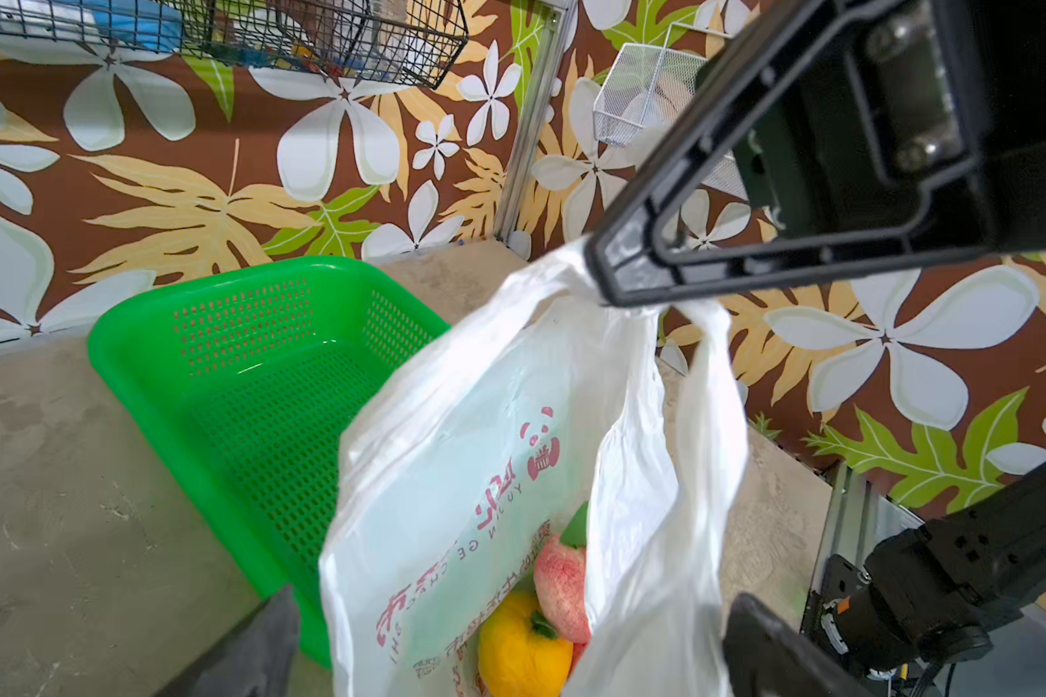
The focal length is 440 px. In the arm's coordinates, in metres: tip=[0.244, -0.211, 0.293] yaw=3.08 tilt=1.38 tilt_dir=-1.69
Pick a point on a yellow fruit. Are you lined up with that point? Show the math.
Yellow fruit: at (521, 654)
Spot straight below the gripper: below the picture
Error right in the picture ≈ 0.064 m
Error up in the picture ≈ 0.080 m
Picture right, in the arm's axes = (cos(yaw), sin(yaw)) = (cos(3.08), sin(3.08)) = (-0.998, 0.062)
Picture up, in the arm's axes = (-sin(yaw), cos(yaw)) = (-0.062, -0.998)
Move = error right * picture right + error up * picture up = 0.064 * (-0.998, 0.062) + 0.080 * (-0.062, -0.998) = (-0.069, -0.076) m
Target = tip + move = (0.244, -0.211) + (-0.069, -0.076) = (0.175, -0.287) m
Distance to move = sqrt((-0.069)^2 + (-0.076)^2) = 0.103 m
Lined up (within 0.02 m)? 0.103 >= 0.02, so no
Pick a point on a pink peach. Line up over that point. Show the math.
Pink peach: at (562, 584)
Spot straight below the gripper: below the picture
Error right in the picture ≈ 0.079 m
Error up in the picture ≈ 0.104 m
Picture right, in the arm's axes = (cos(yaw), sin(yaw)) = (cos(3.08), sin(3.08)) = (-0.998, 0.062)
Picture up, in the arm's axes = (-sin(yaw), cos(yaw)) = (-0.062, -0.998)
Move = error right * picture right + error up * picture up = 0.079 * (-0.998, 0.062) + 0.104 * (-0.062, -0.998) = (-0.085, -0.099) m
Target = tip + move = (0.244, -0.211) + (-0.085, -0.099) = (0.159, -0.310) m
Distance to move = sqrt((-0.085)^2 + (-0.099)^2) = 0.130 m
Lined up to begin with (within 0.02 m)? 0.130 >= 0.02, so no
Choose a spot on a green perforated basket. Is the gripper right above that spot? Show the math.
Green perforated basket: at (122, 343)
Spot straight below the gripper: below the picture
Error right in the picture ≈ -0.281 m
Error up in the picture ≈ 0.248 m
Picture right, in the arm's axes = (cos(yaw), sin(yaw)) = (cos(3.08), sin(3.08)) = (-0.998, 0.062)
Picture up, in the arm's axes = (-sin(yaw), cos(yaw)) = (-0.062, -0.998)
Move = error right * picture right + error up * picture up = -0.281 * (-0.998, 0.062) + 0.248 * (-0.062, -0.998) = (0.265, -0.265) m
Target = tip + move = (0.244, -0.211) + (0.265, -0.265) = (0.509, -0.476) m
Distance to move = sqrt(0.265^2 + (-0.265)^2) = 0.375 m
Lined up (within 0.02 m)? 0.375 >= 0.02, so no
